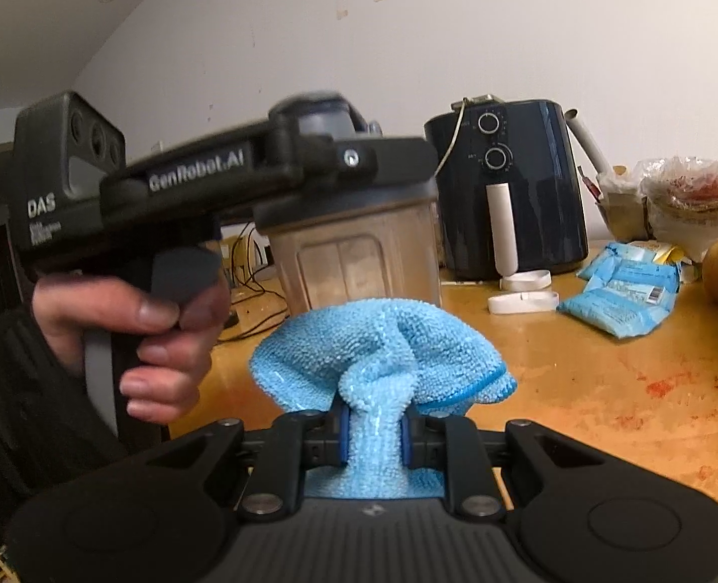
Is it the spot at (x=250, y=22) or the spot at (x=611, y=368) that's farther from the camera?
The spot at (x=250, y=22) is the farther one.
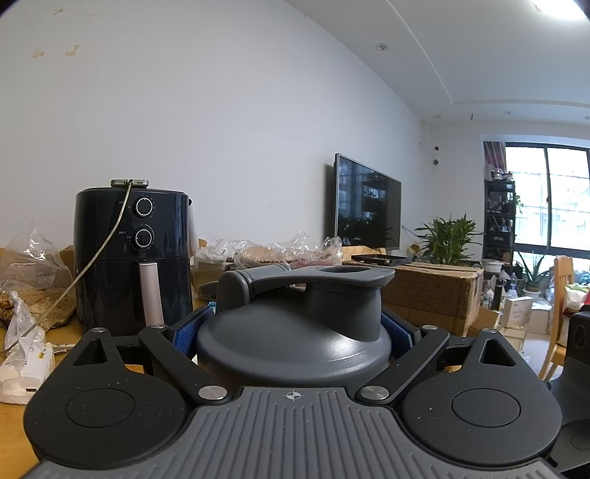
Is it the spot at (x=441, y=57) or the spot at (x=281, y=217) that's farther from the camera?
The spot at (x=441, y=57) is the farther one.
